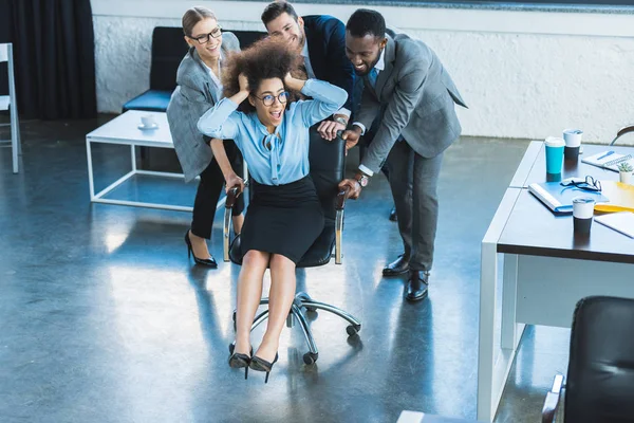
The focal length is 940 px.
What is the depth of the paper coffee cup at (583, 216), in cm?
305.9
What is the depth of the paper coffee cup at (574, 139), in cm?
380.1
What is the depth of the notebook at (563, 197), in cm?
341.0
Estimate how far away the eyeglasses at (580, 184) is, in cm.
350.6
